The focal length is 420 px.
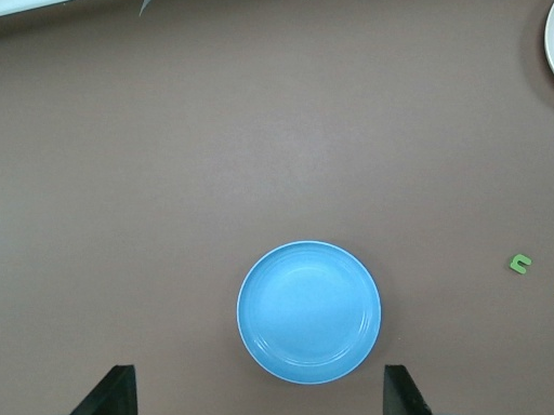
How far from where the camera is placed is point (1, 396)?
62.2 centimetres

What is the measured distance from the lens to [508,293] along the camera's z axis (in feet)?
1.885

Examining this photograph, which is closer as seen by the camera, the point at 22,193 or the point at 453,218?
the point at 453,218

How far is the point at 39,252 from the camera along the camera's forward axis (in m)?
0.623

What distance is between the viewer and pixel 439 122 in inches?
23.07

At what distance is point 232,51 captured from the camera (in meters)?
0.609

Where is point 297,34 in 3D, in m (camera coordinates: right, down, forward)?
(0.029, -0.249, 0.603)

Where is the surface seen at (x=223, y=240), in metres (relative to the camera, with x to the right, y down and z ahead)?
(-0.077, 0.048, 0.604)

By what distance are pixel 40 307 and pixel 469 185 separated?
64.6 cm

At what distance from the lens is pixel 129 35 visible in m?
0.620

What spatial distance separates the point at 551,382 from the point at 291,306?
0.379 meters

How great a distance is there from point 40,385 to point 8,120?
0.396 meters

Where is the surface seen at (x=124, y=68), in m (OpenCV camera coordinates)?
(-0.222, -0.203, 0.619)

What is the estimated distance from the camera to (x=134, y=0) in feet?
2.036

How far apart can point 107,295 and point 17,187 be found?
8.25 inches

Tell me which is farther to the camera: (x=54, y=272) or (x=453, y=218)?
(x=54, y=272)

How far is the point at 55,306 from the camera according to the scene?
2.032 feet

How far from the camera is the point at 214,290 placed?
0.604 metres

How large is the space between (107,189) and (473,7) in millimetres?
585

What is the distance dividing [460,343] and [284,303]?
0.837 ft

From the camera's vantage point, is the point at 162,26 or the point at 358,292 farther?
the point at 162,26
